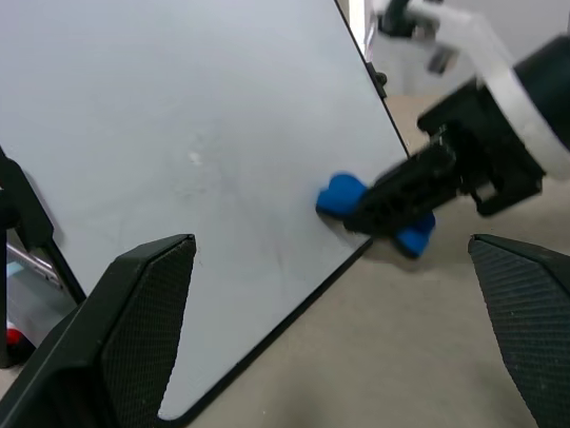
Looking at the eraser at pixel <344, 195> and the point at <23, 187>, the one further back is the eraser at pixel <344, 195>.
Out of the point at <192, 397> and the point at <316, 351>, closest to the camera is the point at <192, 397>.
Taking depth into account, the point at <192, 397> and the eraser at pixel <344, 195> are 13.6 centimeters apart.
